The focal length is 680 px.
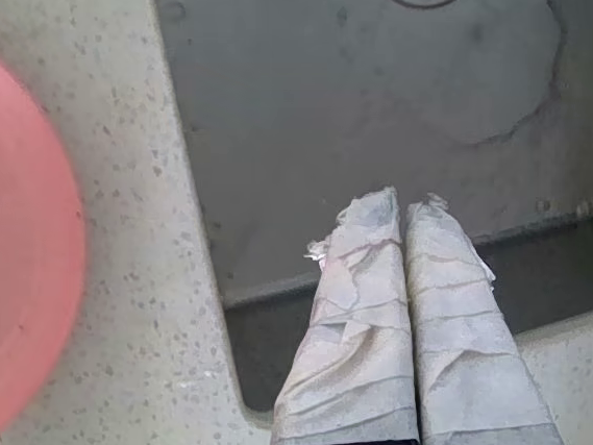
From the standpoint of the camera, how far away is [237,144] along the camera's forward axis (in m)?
0.548

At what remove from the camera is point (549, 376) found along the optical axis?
37.2 cm

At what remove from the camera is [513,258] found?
0.531 metres

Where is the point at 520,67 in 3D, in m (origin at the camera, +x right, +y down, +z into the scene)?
(0.201, -0.139, 0.610)

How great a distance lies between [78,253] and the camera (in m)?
0.279

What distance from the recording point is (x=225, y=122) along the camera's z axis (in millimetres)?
546

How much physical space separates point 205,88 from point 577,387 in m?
0.344

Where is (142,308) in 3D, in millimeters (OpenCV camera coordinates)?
(-70, 40, 314)

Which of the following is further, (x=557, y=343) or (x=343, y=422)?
(x=557, y=343)

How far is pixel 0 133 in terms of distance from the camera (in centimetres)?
28.1

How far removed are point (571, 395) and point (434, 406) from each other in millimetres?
335

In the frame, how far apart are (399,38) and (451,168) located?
0.120 m

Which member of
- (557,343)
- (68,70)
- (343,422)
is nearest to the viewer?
(343,422)

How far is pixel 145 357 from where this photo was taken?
0.315 meters

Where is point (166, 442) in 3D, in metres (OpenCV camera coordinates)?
(-0.061, 0.103, 0.320)

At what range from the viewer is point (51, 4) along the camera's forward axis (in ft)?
0.984

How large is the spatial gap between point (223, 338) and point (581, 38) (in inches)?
18.73

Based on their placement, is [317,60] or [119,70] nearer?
[119,70]

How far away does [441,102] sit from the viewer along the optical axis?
0.593m

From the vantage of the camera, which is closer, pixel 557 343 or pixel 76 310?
pixel 76 310

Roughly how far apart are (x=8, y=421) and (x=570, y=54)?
55.6 centimetres

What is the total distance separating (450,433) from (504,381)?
0.43 inches

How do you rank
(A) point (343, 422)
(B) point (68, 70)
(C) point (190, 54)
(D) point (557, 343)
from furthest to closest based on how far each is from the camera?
(C) point (190, 54) → (D) point (557, 343) → (B) point (68, 70) → (A) point (343, 422)
